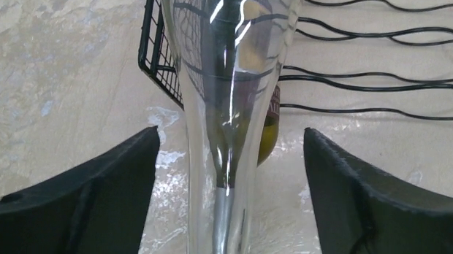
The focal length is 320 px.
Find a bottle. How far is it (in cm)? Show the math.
Position in the image: (271, 143)
Edges: (265, 159), (278, 85)
Span in the image = sqrt((278 - 265)**2 + (159 - 85)**2) = 75 px
Real span ~ 5.9 cm
Distance from the camera = focal length * real span / span in the image = 320 * 5.9 / 75 = 25.2 cm
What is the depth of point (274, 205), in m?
0.286
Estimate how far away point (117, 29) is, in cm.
32.6
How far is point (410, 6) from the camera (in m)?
0.343
